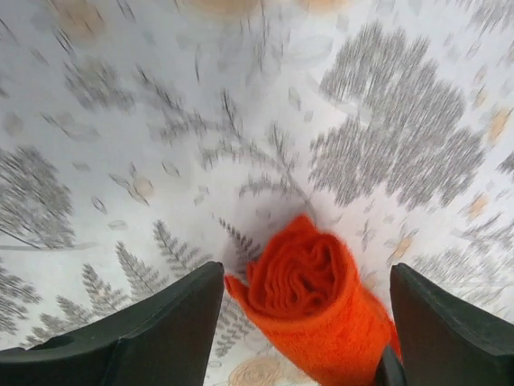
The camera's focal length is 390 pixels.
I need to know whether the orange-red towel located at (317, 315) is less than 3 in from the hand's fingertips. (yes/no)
yes
